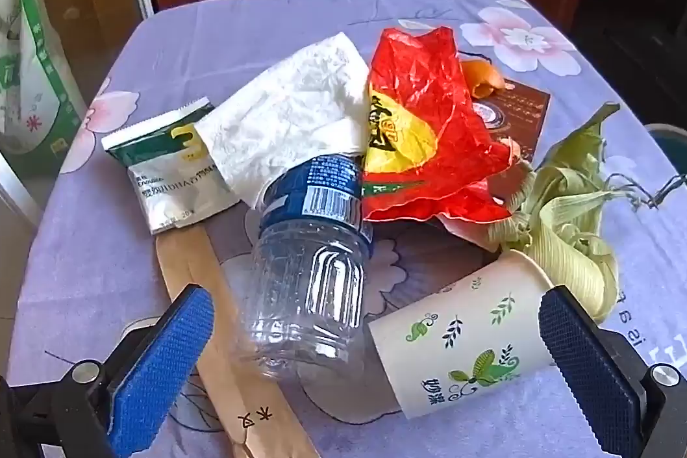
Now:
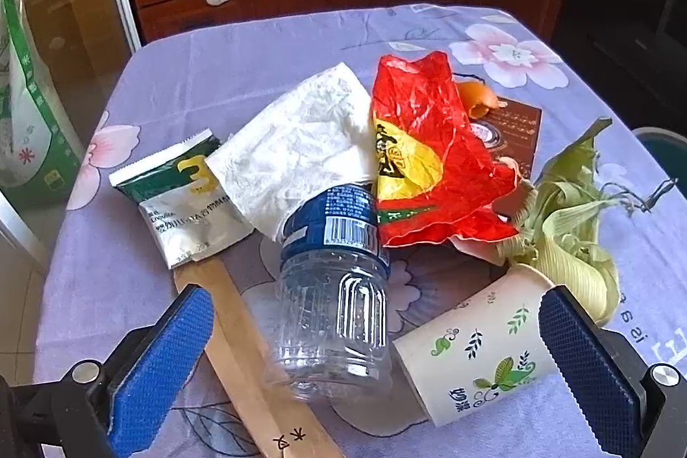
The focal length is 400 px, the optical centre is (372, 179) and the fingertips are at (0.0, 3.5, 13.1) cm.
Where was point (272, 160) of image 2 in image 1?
[262, 127]
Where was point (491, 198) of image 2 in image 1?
[483, 175]
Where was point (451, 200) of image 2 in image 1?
[441, 176]
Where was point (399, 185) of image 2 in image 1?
[389, 158]
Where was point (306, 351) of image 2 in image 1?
[274, 326]
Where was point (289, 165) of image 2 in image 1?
[278, 133]
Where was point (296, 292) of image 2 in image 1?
[269, 262]
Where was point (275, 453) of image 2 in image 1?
[239, 431]
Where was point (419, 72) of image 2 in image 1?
[422, 46]
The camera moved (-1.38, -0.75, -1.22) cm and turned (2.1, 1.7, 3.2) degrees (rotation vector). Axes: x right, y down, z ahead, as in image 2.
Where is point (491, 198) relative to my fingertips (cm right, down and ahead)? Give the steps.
In image 1: (483, 175)
Lens distortion: small
Corrected for the turn = (483, 175) rotated by (-2.1, -1.7, -3.2) degrees = (470, 184)
Disparity in x = 470 - 491 = -21 px
Pixels from centre = 470 - 372 = 98 px
Depth = (focal length * move right - pixels from centre * move ahead) / disparity = (400 * (-1.38) - 98 * (-1.22)) / (-21) = (-552 - (-119.56)) / (-21) = -432.44 / (-21) = 20.6 cm
Right of the camera ≈ 6.3 cm
Down from the camera ≈ 1.0 cm
Offset = (right, down, depth) - fingertips = (6.3, 1.0, 20.6) - (0.0, 3.5, 13.1) = (6.3, -2.5, 7.5) cm
Between the fingers? no
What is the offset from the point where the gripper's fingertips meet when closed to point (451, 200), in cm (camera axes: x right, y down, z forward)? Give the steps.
In image 1: (441, 176)
Lens distortion: small
Corrected for the turn = (441, 176) rotated by (-2.1, -1.7, -3.2) degrees = (429, 187)
Disparity in x = 429 - 451 = -22 px
Pixels from centre = 429 - 372 = 57 px
Depth = (focal length * move right - pixels from centre * move ahead) / disparity = (400 * (-1.38) - 57 * (-1.22)) / (-22) = (-552 - (-69.54)) / (-22) = -482.46 / (-22) = 21.9 cm
Right of the camera = (x - centre x) * depth / focal length = (451 - 372) * 21.9 / 400 = 4.3 cm
Down from the camera = (y - centre y) * depth / focal length = (200 - 179) * 21.9 / 400 = 1.1 cm
Offset = (right, down, depth) - fingertips = (4.3, 1.1, 21.9) - (0.0, 3.5, 13.1) = (4.3, -2.4, 8.8) cm
Between the fingers? no
